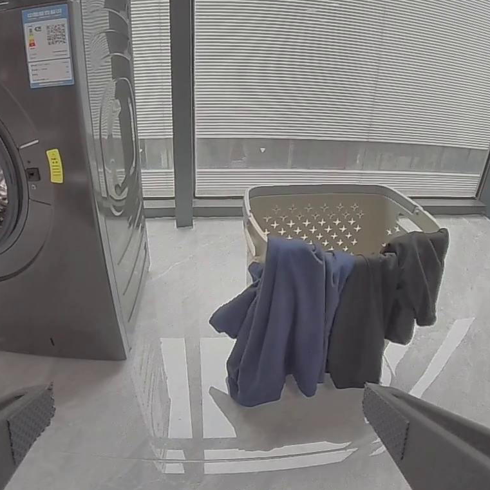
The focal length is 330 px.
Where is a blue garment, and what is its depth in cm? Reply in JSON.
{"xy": [282, 318], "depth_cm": 53.7}
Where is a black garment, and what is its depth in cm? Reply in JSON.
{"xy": [389, 290], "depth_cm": 54.4}
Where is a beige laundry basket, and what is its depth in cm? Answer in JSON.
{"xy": [351, 218], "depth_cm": 78.9}
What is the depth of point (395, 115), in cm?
124.3
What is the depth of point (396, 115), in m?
1.241
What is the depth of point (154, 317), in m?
0.875
